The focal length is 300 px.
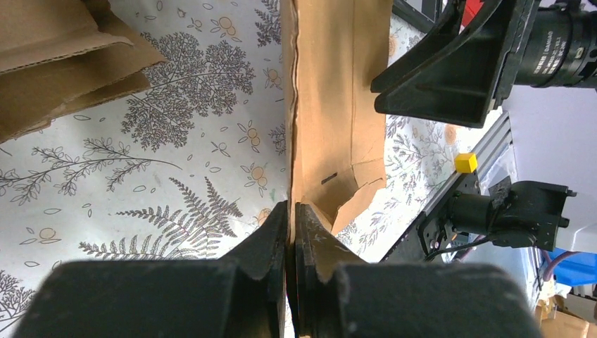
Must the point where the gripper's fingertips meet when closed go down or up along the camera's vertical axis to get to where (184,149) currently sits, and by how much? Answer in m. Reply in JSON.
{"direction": "up", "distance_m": 0.037}

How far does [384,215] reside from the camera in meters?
0.403

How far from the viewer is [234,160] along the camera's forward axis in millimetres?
266

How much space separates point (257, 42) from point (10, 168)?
202 mm

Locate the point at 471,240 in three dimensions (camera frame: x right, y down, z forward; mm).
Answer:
(313, 125, 549)

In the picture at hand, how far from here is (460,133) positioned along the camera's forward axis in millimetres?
527

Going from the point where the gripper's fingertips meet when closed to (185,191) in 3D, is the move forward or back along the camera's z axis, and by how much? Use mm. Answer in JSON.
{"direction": "forward", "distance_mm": 92}

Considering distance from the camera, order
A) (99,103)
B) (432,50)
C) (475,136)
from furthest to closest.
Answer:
(475,136)
(432,50)
(99,103)

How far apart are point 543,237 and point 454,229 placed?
0.123 metres

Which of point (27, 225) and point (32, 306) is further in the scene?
point (27, 225)

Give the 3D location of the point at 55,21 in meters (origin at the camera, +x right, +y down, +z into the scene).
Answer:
(-0.130, -0.080, 0.159)

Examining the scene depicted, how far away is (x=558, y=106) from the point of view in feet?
1.933

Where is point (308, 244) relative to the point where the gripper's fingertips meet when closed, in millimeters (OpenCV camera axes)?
(5, 3, -58)

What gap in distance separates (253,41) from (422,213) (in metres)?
0.347

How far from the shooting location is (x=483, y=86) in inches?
8.48

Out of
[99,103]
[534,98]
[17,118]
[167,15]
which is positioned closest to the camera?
[17,118]

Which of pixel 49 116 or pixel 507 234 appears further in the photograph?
pixel 507 234

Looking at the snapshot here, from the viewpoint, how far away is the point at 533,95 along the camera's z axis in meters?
0.609

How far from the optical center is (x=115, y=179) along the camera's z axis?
211mm

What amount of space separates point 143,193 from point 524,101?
0.731 meters

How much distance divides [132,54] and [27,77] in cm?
5.0

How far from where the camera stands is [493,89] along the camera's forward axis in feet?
0.697

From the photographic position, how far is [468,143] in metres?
0.550

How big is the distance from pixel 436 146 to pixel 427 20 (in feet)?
0.611

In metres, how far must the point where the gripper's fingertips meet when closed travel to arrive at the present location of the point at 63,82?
0.134

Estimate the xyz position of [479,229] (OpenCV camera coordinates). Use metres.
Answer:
(0.274, 0.087, 0.459)

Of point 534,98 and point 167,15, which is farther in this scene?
point 534,98
